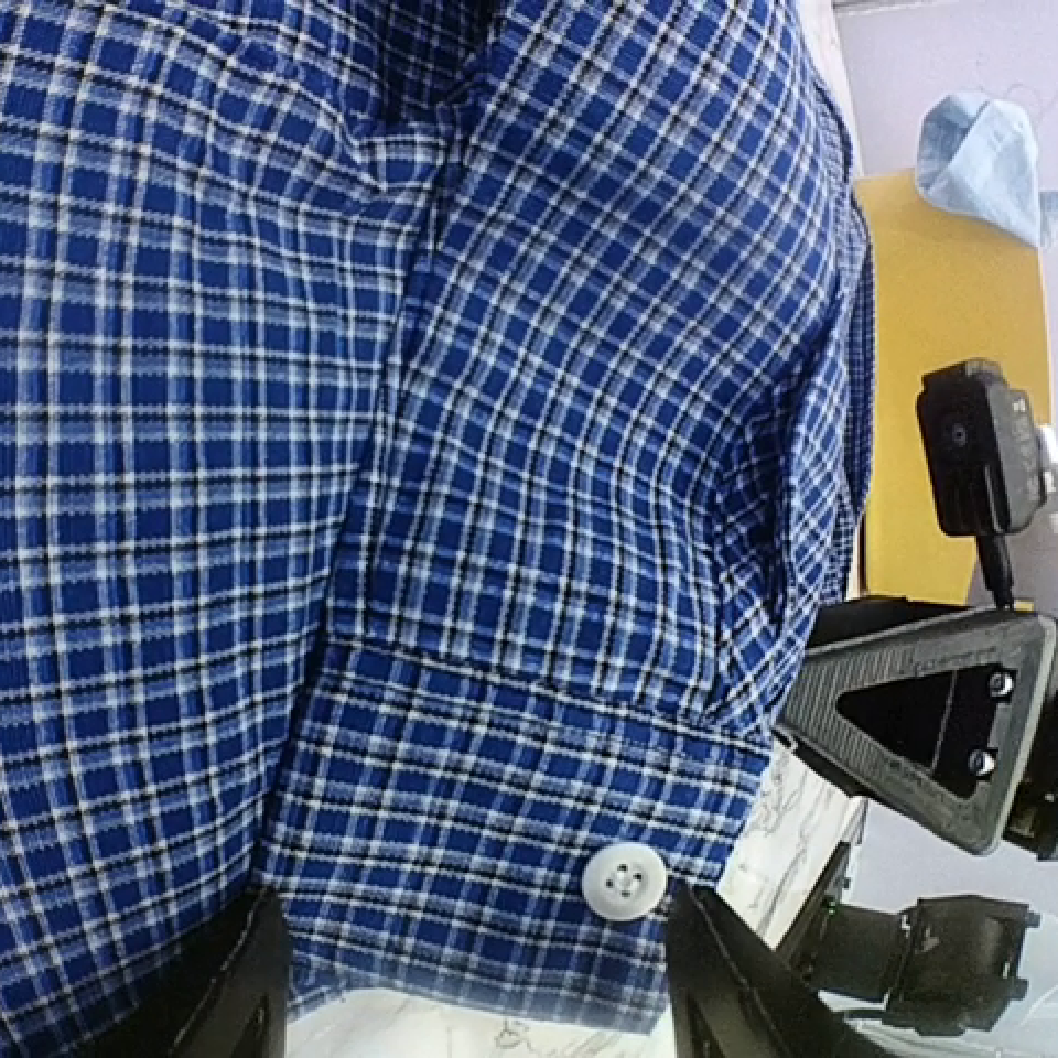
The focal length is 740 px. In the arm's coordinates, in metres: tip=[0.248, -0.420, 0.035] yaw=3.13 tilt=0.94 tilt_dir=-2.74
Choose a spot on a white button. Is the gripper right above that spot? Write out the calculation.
White button: at (624, 876)
Where the gripper would land: (425, 907)
Gap right in the image ≈ 0.022 m
Gap up in the image ≈ 0.002 m
Image right, in the arm's axes = (cos(yaw), sin(yaw)) = (cos(3.13), sin(3.13)) = (-1.000, 0.012)
Image up, in the arm's axes = (-sin(yaw), cos(yaw)) = (-0.012, -1.000)
Move = gap right × image right + gap up × image up = 0.022 × (-1.000, 0.012) + 0.002 × (-0.012, -1.000) = (-0.022, -0.002) m
New position = tip + move = (0.248, -0.420) + (-0.022, -0.002) = (0.226, -0.422) m
Length of the move = √((-0.022)² + (-0.002)²) = 0.022 m
Lined up (within 0.02 m)? 0.022 ≥ 0.02, so no
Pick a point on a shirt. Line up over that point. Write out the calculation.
Shirt: at (311, 417)
Where the gripper would land: (425, 907)
Gap right in the image ≈ -0.008 m
Gap up in the image ≈ 0.070 m
Image right, in the arm's axes = (cos(yaw), sin(yaw)) = (cos(3.13), sin(3.13)) = (-1.000, 0.012)
Image up, in the arm's axes = (-sin(yaw), cos(yaw)) = (-0.012, -1.000)
Move = gap right × image right + gap up × image up = -0.008 × (-1.000, 0.012) + 0.070 × (-0.012, -1.000) = (0.007, -0.070) m
New position = tip + move = (0.248, -0.420) + (0.007, -0.070) = (0.255, -0.490) m
Length of the move = √(0.007² + (-0.070)²) = 0.070 m
Lined up to begin with (within 0.02 m)? 0.070 ≥ 0.02, so no
